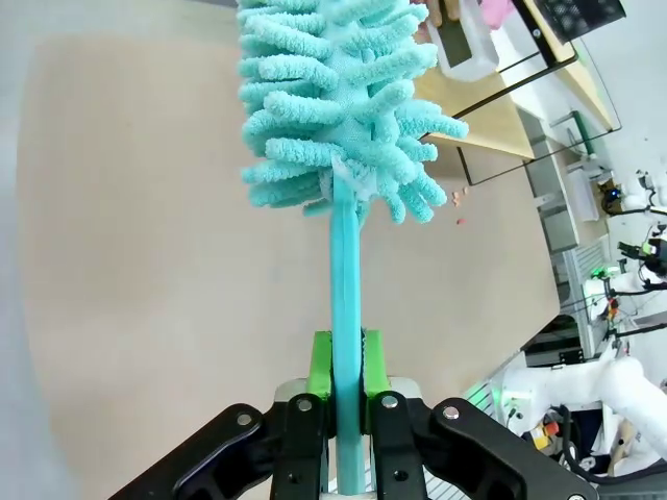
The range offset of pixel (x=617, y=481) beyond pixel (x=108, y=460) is 279mm.
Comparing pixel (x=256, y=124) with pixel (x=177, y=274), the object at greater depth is pixel (x=177, y=274).
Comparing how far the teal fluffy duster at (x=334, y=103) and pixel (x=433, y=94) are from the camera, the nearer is the teal fluffy duster at (x=334, y=103).
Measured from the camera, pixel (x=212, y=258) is 396mm away.
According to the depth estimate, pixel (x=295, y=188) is 128mm from the camera.
